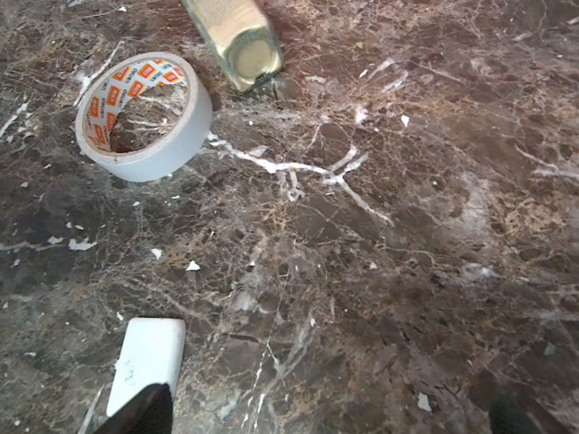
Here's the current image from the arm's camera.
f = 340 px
depth of the surface at (492, 8): 238 mm.
3D dist the white battery cover at (149, 355) to the beige small bottle at (228, 22): 199 mm.
Distance (the surface at (327, 230), the surface at (72, 316)): 166 mm.
larger camera distance the surface at (246, 113) or the surface at (361, 420): The surface at (246, 113).
